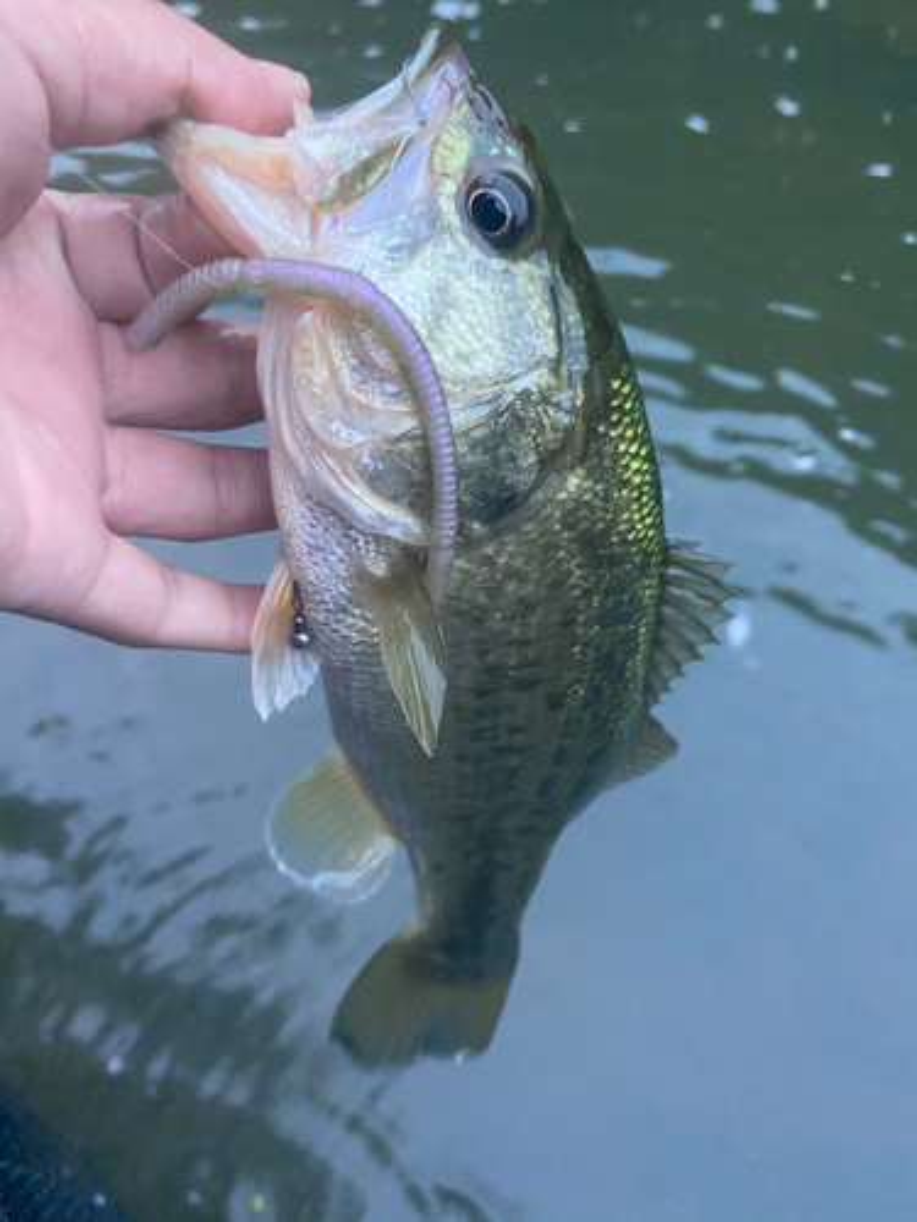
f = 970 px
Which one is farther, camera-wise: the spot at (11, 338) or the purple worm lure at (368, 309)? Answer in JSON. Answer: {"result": "spot at (11, 338)"}
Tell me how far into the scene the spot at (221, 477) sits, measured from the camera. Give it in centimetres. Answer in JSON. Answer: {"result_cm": 23.0}
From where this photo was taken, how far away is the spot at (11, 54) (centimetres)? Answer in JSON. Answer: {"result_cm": 16.2}
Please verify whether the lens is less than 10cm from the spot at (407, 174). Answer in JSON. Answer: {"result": false}
